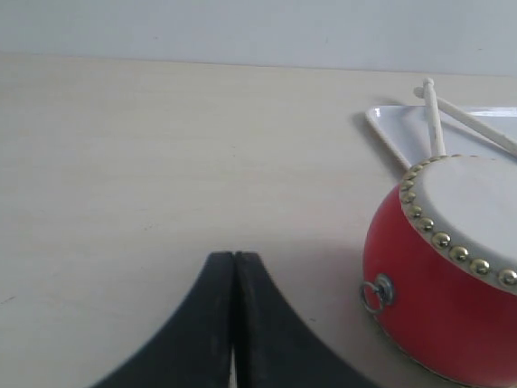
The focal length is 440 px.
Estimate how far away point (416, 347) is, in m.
0.27
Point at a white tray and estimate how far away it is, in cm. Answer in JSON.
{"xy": [400, 125], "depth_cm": 55.9}
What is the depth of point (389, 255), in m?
0.28
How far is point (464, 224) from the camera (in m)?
0.25
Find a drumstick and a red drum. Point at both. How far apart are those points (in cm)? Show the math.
Drumstick: pixel (494, 136), depth: about 52.8 cm
Red drum: pixel (443, 289), depth: about 24.5 cm
Gap across the image: about 21.8 cm
Depth gap = 52.8 - 24.5 = 28.3 cm
Distance = sqrt(gap across the image^2 + depth gap^2) = sqrt(21.8^2 + 28.3^2) = 35.7 cm
